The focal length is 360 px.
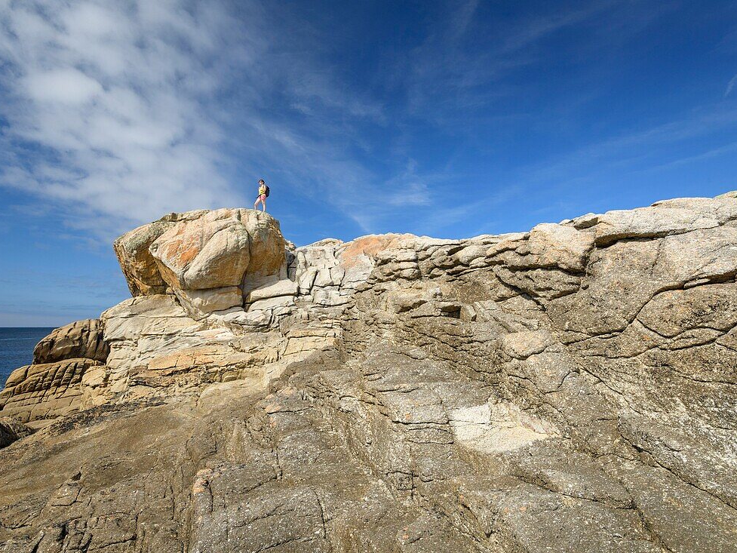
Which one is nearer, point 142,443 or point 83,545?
point 83,545

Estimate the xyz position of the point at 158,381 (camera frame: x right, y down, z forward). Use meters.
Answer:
(-11.69, 5.86, 20.90)

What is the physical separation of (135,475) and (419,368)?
10043 millimetres

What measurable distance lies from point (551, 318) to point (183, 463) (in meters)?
13.3

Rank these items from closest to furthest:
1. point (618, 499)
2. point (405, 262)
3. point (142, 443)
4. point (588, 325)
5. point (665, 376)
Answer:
point (618, 499)
point (665, 376)
point (588, 325)
point (142, 443)
point (405, 262)

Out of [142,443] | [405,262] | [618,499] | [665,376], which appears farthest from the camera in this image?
[405,262]

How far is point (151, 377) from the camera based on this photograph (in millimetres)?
21146

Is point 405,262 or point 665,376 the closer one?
point 665,376

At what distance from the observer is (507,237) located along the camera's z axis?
1558 cm

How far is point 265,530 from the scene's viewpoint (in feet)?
29.5

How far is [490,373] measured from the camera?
1217cm

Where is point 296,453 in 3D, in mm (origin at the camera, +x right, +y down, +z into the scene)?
(-2268, 5604, 11651)

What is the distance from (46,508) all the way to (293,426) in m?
7.01

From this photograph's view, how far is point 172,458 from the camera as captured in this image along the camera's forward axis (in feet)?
43.5

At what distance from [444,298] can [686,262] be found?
8.32 metres

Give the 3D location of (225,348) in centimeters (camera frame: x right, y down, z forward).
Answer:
(-819, 416, 2146)

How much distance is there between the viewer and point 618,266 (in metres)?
10.9

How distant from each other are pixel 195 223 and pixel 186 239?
135 cm

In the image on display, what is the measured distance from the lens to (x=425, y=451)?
10232 millimetres

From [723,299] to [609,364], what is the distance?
122 inches

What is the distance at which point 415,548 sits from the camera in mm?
7864

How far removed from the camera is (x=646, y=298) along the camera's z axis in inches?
390

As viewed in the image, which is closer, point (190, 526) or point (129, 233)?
point (190, 526)
